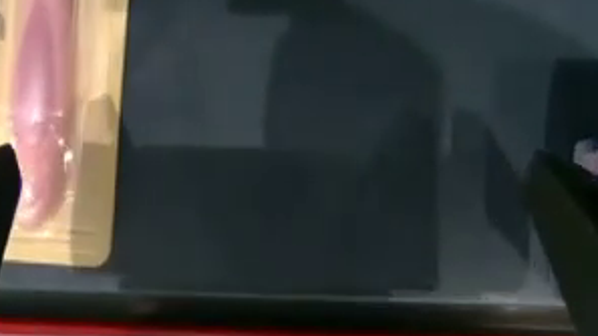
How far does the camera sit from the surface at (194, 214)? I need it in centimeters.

17.7

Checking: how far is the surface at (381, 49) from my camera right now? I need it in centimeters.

18.3

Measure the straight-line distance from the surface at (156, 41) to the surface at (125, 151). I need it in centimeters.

3.2

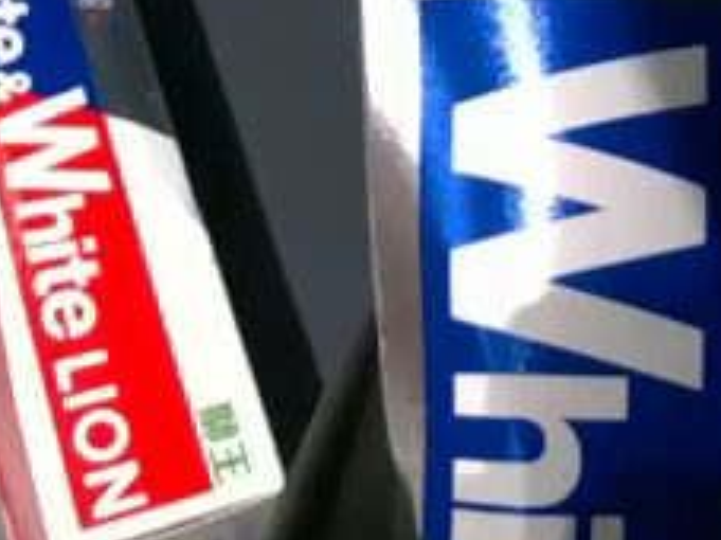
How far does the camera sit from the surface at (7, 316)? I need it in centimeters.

21.0

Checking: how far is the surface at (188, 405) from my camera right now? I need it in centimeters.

20.6

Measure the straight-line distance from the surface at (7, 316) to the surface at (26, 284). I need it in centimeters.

0.7

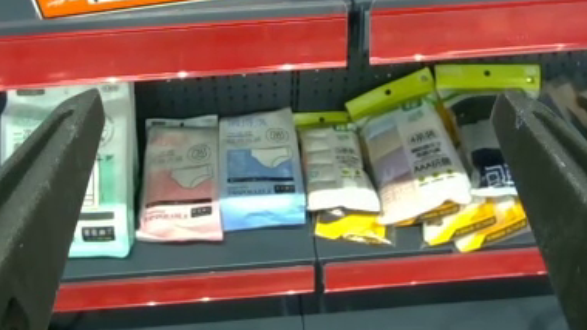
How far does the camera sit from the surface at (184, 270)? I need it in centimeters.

68.6

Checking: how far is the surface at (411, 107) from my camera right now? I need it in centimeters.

78.2

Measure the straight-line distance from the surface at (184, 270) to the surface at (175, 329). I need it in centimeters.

38.2

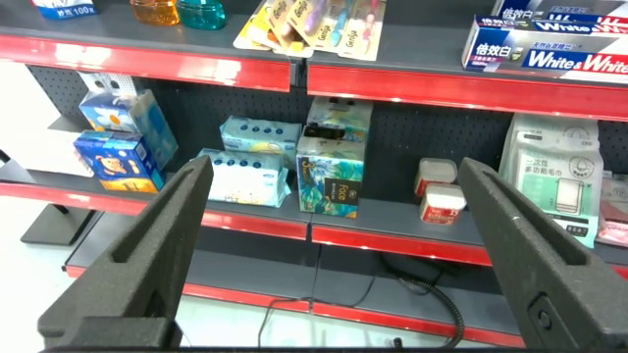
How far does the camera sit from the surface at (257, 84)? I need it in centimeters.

45.6

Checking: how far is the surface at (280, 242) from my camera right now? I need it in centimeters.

107.6

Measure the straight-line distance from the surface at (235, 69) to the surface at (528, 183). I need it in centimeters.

65.1

